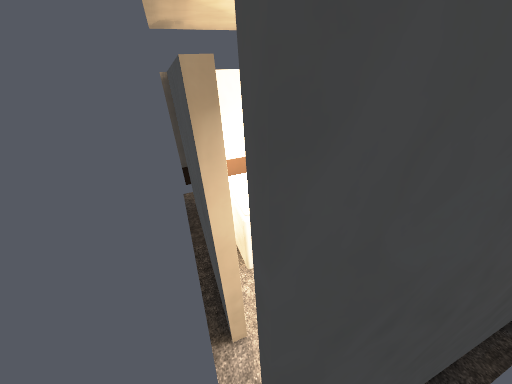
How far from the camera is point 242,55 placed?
220 mm

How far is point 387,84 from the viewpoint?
9.00 inches

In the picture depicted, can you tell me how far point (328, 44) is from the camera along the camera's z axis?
0.185 meters

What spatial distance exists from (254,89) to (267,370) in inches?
24.13

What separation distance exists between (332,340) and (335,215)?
1.315 ft

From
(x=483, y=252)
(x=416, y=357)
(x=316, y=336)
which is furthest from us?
(x=416, y=357)

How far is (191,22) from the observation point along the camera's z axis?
2.690 m

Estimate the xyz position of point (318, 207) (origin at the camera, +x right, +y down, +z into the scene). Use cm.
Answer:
(8.3, 2.1, 27.6)

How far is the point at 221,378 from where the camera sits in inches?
70.47

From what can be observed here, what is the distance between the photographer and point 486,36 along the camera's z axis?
0.823ft

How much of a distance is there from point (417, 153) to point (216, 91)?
906 millimetres

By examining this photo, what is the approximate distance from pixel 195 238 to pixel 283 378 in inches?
120.22

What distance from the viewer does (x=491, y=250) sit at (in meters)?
0.677

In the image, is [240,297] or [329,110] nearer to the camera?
[329,110]

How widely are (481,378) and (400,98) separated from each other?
278.4 cm

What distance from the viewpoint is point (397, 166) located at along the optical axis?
30.0 centimetres

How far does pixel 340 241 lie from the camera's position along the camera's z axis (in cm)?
33.1

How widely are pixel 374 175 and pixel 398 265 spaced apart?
0.289 meters

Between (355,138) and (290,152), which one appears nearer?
(290,152)

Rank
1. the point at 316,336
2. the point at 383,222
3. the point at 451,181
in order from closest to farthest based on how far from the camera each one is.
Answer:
the point at 383,222
the point at 451,181
the point at 316,336

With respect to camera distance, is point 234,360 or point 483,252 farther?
point 234,360

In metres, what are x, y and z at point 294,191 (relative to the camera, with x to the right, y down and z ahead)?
(0.046, -0.001, 0.248)

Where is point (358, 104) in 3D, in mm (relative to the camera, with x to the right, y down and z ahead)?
(111, -95, 226)
